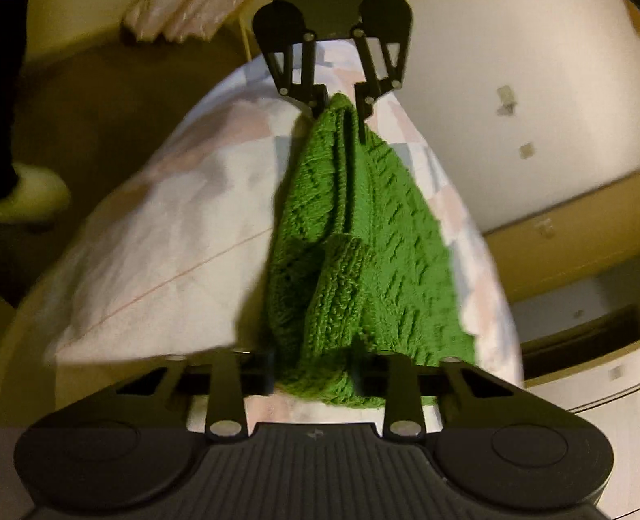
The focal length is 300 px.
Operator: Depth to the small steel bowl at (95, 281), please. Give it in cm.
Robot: Not in the image
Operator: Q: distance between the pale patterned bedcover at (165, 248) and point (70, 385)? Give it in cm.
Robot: 7.1
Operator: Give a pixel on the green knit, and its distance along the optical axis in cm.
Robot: (360, 248), 13.6 cm
